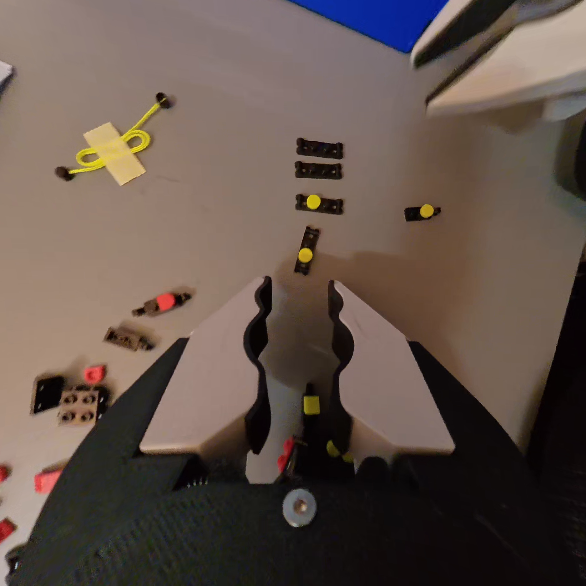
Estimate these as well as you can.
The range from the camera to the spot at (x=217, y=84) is 184 millimeters.
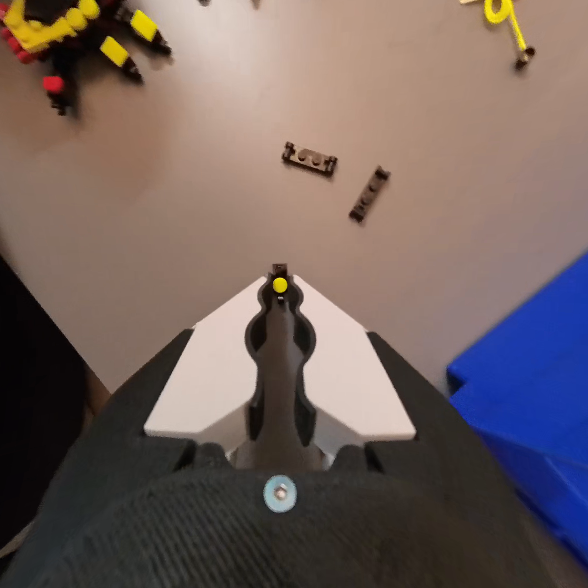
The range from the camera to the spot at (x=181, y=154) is 152 millimeters.
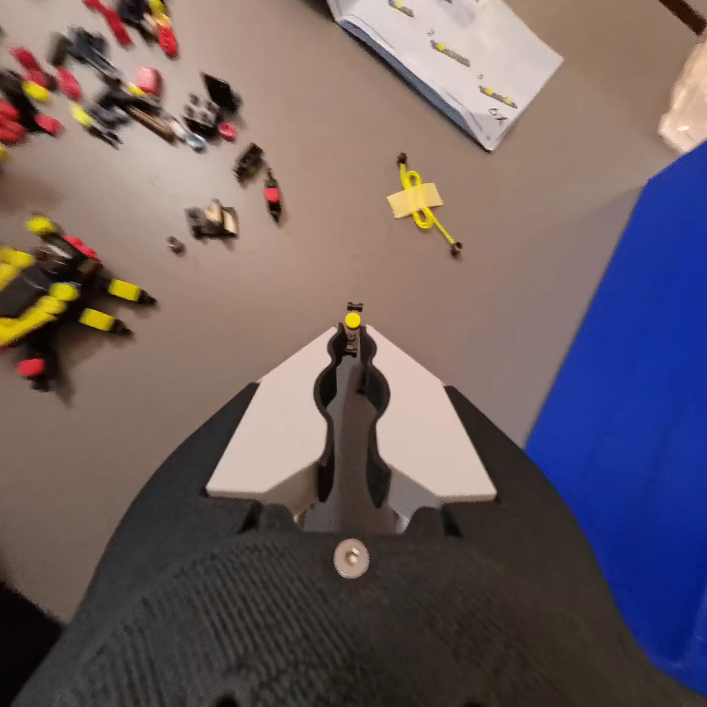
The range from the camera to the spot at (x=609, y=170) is 217 millimeters.
